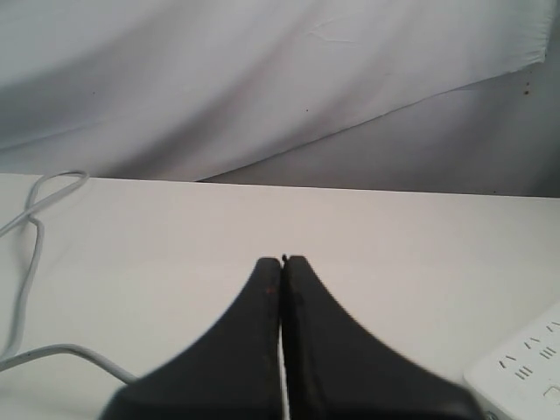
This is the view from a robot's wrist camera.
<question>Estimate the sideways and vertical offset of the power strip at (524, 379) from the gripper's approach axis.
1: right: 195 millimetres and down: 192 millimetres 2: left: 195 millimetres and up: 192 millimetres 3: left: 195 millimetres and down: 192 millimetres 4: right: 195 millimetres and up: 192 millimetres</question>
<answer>1</answer>
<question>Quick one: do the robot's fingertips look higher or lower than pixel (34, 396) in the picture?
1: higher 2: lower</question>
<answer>1</answer>
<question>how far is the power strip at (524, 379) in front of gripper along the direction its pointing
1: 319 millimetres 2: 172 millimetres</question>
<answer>2</answer>
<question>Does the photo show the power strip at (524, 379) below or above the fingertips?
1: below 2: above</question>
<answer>1</answer>
